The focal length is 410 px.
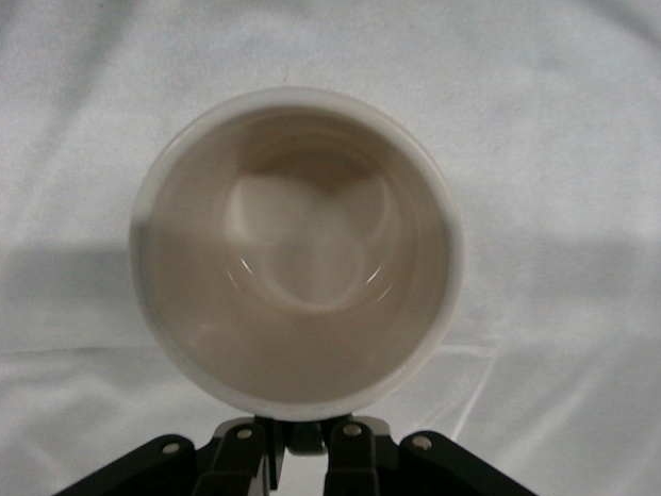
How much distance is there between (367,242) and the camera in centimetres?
19.3

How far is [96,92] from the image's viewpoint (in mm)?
230

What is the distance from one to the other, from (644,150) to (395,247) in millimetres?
146

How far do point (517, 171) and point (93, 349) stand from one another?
26.2 centimetres

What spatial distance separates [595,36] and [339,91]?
5.36 inches

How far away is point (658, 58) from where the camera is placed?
0.687ft

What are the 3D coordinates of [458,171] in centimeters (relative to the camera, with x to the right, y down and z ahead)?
(6.9, -4.1, 22.1)

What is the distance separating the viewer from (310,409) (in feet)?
0.418

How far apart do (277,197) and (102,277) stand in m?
0.125

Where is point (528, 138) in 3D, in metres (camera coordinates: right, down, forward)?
(0.106, -0.058, 0.217)

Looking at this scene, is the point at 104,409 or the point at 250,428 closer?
the point at 250,428

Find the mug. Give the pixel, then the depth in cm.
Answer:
[295,246], 19.2 cm

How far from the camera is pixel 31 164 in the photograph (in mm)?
235

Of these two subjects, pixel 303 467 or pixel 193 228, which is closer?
pixel 193 228

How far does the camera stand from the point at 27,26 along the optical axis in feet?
0.752

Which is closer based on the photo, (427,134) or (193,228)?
(193,228)

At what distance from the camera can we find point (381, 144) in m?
0.191

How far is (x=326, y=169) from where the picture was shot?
189mm

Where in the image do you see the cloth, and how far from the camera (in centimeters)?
(579, 96), 21.3 centimeters
